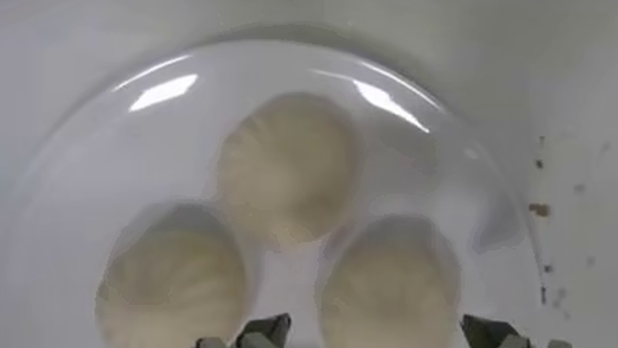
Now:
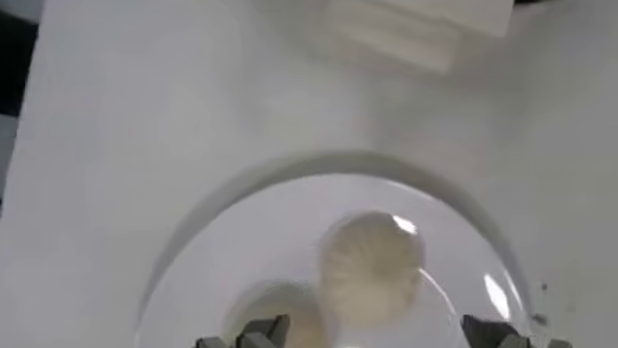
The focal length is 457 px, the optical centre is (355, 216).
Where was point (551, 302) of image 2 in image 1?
[552, 181]
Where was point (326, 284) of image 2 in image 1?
[226, 198]
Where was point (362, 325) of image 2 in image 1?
[286, 246]
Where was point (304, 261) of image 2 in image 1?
[190, 171]
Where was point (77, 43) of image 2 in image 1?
out of view
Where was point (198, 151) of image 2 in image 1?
[33, 51]
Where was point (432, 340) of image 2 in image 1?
[387, 254]
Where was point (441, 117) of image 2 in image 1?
out of view
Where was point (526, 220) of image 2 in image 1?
[498, 74]
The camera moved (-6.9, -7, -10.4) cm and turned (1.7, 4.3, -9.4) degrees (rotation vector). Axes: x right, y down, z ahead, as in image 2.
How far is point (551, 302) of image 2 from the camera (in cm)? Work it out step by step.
In image 1: (552, 181)
Lens distortion: small
Corrected for the turn = (552, 181) rotated by (-1.7, -4.3, 9.4) degrees = (514, 224)
Shift in y = 224 - 302 = -78 px
Pixels from centre = 224 - 216 = 8 px
Depth = (focal length * move down - pixels from centre * move ahead) / shift = (457 * (-7) - 8 * (-10.4)) / (-78) = (-3199 - (-83.2)) / (-78) = -3115.8 / (-78) = 39.9 cm
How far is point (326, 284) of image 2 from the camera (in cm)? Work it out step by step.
In image 1: (226, 198)
Lens distortion: small
Corrected for the turn = (226, 198) rotated by (-1.7, -4.3, 9.4) degrees = (192, 187)
Shift in x = 192 - 326 = -134 px
Pixels from centre = 192 - 355 = -163 px
Depth = (focal length * move right - pixels from centre * move ahead) / shift = (457 * (-6.9) - (-163) * (-10.4)) / (-134) = (-3153.3 - 1695.2) / (-134) = -4848.5 / (-134) = 36.2 cm
